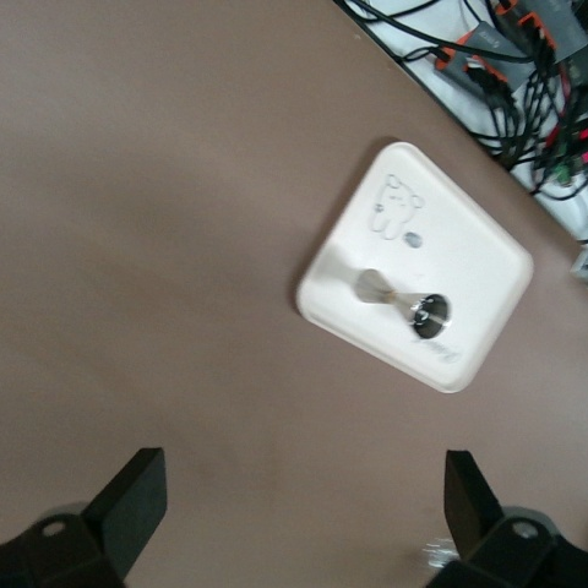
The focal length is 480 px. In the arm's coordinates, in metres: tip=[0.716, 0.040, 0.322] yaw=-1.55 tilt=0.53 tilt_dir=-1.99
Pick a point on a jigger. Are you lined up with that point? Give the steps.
Jigger: pixel (424, 311)
Going straight down, the gripper lands at: (158, 277)
Error right in the picture ≈ 0.216 m
Error up in the picture ≈ -0.039 m
Picture right, in the arm's axes = (cos(yaw), sin(yaw)) = (cos(-1.55), sin(-1.55)) = (0.021, -1.000)
Picture up, in the arm's axes = (-sin(yaw), cos(yaw)) = (1.000, 0.021)
Move = error right · picture right + error up · picture up = 0.216 · (0.021, -1.000) + (-0.039) · (1.000, 0.021) = (-0.034, -0.217) m
New position = tip + move = (0.716, 0.040) + (-0.034, -0.217) = (0.682, -0.177) m
Length of the move = √((-0.034)² + (-0.217)²) = 0.220 m
Lined up (within 0.02 m)? 0.220 ≥ 0.02, so no
